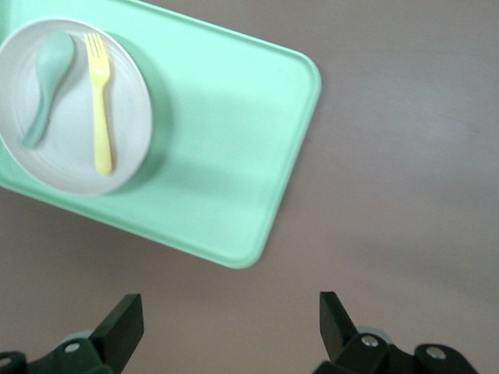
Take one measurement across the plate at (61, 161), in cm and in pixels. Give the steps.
Physical size ≈ 19.5 cm
Opposite edges: (76, 20), (76, 193)
Size in the image = 193 − 20 = 173 px
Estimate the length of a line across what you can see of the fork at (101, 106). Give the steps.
Physical size ≈ 16.0 cm
Opposite edges: (95, 33), (107, 175)
Size in the image = √((107 − 95)² + (175 − 33)²) = 143 px
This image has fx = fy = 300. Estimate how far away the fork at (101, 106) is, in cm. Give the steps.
Depth = focal length × physical size / size in the image = 300 × 16.0 / 143 = 33.6 cm
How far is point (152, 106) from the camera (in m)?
0.35
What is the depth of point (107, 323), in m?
0.12
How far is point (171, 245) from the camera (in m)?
0.40
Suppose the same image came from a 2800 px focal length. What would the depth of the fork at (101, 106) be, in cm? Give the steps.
Depth = focal length × physical size / size in the image = 2800 × 16.0 / 143 = 313.3 cm
